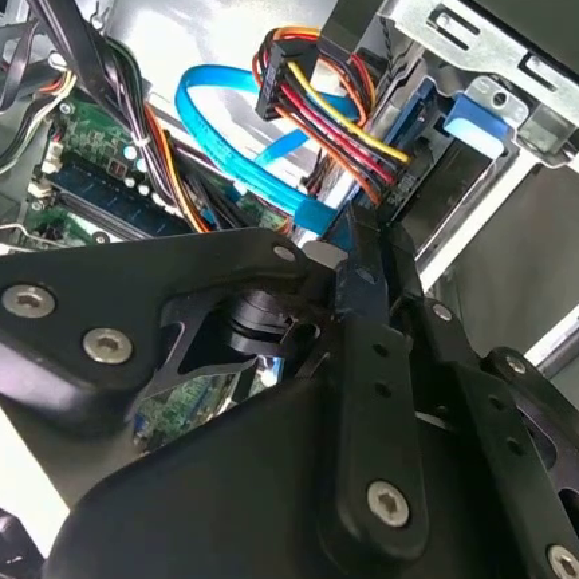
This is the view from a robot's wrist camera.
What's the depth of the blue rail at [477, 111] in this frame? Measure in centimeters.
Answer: ~14 centimeters.
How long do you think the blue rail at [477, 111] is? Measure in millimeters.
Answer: ~17 millimeters.
